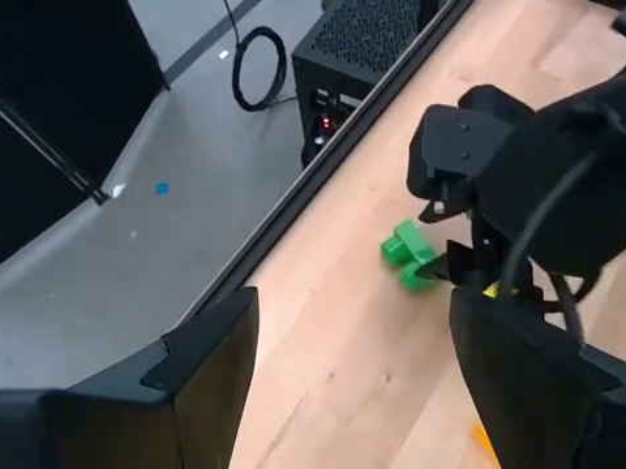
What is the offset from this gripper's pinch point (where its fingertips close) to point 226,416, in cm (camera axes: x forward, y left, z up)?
(-2.8, 2.8, -1.5)

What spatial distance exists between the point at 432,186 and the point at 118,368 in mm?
206

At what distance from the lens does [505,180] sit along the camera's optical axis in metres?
0.176

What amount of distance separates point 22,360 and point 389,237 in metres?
1.333

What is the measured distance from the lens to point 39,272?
139.4cm

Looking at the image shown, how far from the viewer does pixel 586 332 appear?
38.6 cm

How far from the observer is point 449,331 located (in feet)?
1.297

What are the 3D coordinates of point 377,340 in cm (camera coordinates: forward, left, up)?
(39.7, -6.1, -10.0)

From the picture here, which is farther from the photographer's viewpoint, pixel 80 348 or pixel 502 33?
pixel 80 348

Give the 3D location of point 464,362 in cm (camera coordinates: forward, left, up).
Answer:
(9.9, -3.6, -3.0)

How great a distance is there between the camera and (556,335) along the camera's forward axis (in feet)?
0.244

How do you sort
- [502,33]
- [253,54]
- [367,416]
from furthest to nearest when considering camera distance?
[253,54], [502,33], [367,416]

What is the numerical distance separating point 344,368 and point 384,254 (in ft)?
0.391

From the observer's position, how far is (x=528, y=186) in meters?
0.167

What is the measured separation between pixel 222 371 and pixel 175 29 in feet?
6.828

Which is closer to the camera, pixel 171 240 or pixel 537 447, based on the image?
pixel 537 447

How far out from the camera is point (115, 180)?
1520 millimetres

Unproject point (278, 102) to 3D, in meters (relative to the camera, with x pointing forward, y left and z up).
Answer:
(1.616, 0.131, 0.504)

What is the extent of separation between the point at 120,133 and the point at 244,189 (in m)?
0.499

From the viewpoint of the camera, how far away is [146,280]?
4.443 ft

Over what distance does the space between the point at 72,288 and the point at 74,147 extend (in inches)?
17.64

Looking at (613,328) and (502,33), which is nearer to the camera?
(613,328)

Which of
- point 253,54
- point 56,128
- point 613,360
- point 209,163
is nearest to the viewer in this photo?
point 613,360

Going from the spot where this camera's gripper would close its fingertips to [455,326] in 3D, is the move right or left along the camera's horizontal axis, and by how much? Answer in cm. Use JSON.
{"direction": "right", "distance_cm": 2.4}

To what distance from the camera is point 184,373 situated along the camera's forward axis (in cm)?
6.5

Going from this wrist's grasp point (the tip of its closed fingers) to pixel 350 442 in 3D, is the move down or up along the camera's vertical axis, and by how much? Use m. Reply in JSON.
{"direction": "down", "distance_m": 0.160}

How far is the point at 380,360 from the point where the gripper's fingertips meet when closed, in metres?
0.301
